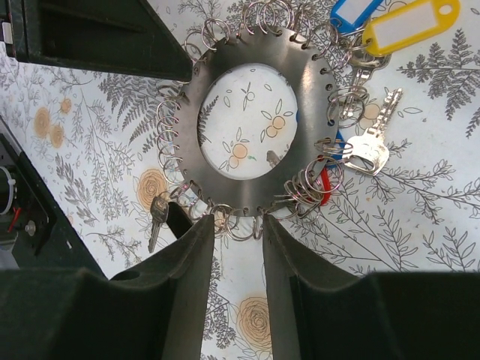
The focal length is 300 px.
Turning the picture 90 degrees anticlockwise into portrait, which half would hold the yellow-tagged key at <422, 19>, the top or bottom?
top

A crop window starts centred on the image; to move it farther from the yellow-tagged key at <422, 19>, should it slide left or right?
left

